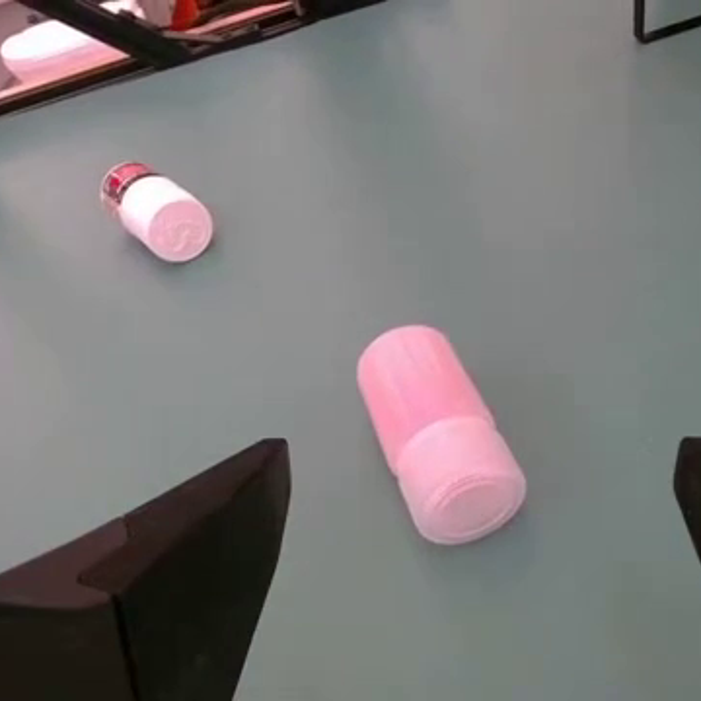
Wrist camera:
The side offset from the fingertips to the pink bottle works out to 0.4 cm left.
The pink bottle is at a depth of 16.7 cm.
